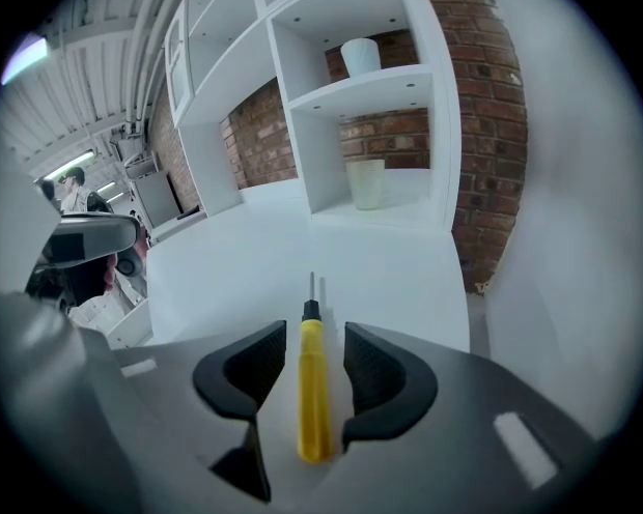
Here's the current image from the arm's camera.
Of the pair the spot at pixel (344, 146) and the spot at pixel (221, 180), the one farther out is the spot at pixel (221, 180).
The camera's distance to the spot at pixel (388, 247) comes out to 225 mm.
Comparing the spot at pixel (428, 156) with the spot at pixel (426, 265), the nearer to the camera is the spot at pixel (426, 265).
